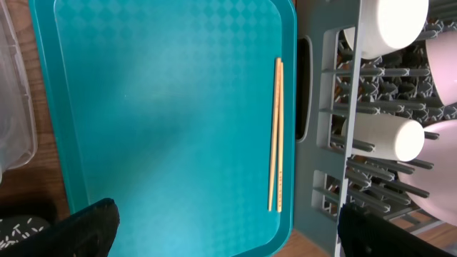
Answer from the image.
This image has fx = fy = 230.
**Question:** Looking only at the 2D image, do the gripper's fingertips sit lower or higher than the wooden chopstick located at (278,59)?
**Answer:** Lower

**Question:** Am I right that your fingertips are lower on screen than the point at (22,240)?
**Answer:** No

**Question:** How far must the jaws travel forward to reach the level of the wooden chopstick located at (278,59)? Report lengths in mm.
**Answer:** Approximately 275mm

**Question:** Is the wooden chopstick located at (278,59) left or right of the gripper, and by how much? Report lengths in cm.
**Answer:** 7.2cm to the right

